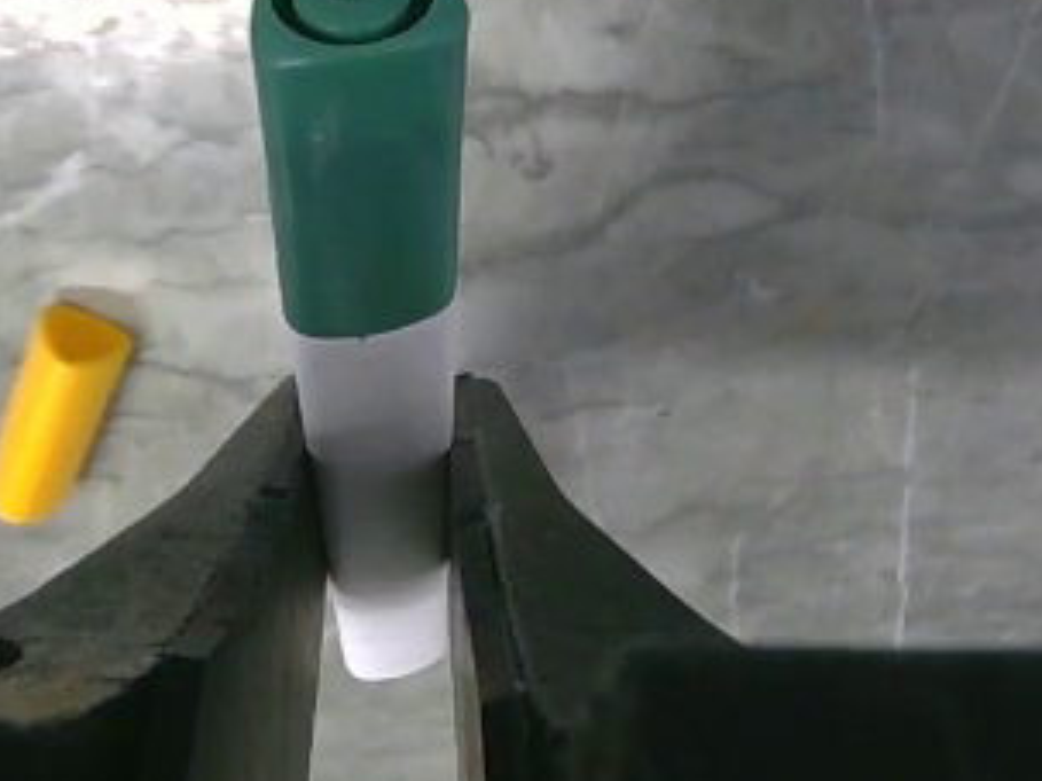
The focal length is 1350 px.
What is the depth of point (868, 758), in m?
0.03
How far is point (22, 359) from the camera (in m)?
0.19
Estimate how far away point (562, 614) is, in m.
0.08
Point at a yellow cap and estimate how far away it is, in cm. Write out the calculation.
Location: (60, 404)
Endpoints: (11, 401), (97, 435)
Apparent size = √((97 - 11)² + (435 - 401)²) = 92 px
Real size ≈ 1.2 cm
Distance from the camera = focal length · real size / apparent size = 1350 · 1.2 / 92 = 17.6 cm
